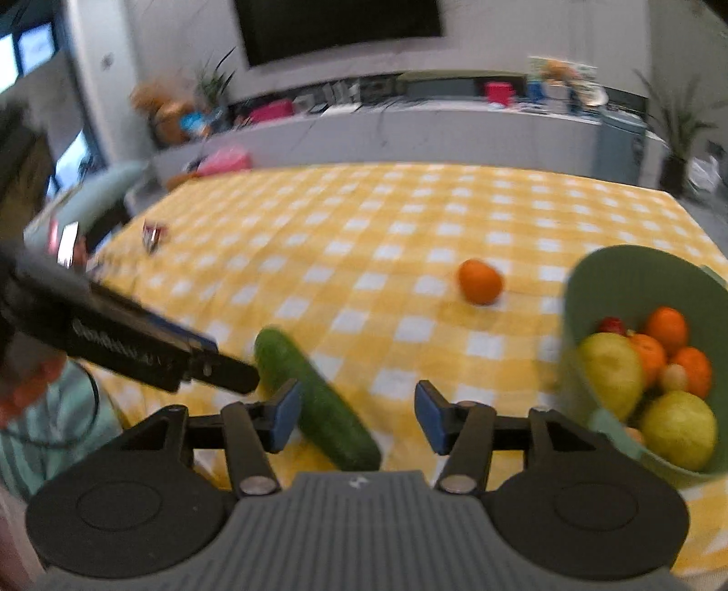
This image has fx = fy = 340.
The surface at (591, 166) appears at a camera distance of 1.34 metres.
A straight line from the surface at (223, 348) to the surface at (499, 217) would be 0.37 metres long.
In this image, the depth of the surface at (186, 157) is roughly 2.15 metres.
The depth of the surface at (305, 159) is 1.90 metres.
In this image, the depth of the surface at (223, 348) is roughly 0.31 metres.
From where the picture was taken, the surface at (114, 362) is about 0.10 metres away.
